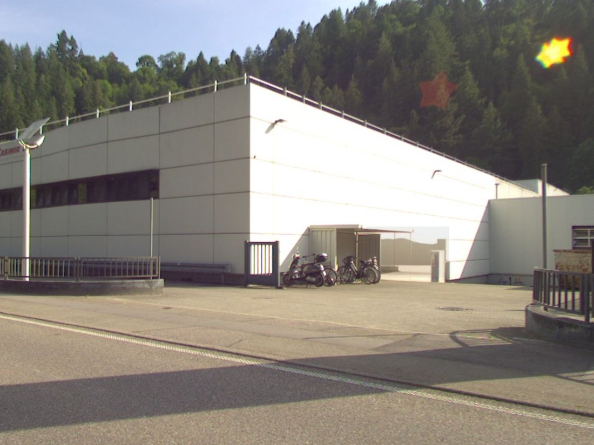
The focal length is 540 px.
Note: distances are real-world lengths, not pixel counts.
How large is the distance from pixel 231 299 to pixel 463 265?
98.9 feet

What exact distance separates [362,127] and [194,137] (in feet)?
32.2

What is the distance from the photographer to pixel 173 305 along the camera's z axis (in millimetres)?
11507

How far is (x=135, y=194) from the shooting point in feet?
75.2

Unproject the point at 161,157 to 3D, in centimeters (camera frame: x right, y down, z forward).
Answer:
(-557, -264, 2171)

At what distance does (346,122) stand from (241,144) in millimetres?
7921

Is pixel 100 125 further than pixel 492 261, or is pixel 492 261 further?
pixel 492 261

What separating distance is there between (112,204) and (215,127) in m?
6.24

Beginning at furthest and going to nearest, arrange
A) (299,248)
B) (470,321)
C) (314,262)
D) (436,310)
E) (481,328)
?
(299,248)
(314,262)
(436,310)
(470,321)
(481,328)

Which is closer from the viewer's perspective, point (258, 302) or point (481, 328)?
point (481, 328)

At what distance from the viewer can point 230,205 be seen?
1968 cm

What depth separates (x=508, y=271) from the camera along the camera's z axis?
151 feet

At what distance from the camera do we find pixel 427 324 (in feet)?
30.8

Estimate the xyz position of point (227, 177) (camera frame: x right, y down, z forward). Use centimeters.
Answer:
(-261, -165, 1982)

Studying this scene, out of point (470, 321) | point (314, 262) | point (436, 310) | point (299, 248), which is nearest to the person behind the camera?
point (470, 321)

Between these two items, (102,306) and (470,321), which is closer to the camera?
(470,321)

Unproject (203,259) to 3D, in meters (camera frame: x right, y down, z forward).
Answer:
(-3.57, 1.36, 20.28)

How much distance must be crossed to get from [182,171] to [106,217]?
466cm

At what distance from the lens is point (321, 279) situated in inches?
756

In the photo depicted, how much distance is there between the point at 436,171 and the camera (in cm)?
3607

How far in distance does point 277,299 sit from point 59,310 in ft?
19.4

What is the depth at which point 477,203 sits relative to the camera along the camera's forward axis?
44.1m

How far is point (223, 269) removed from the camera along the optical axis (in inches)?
766
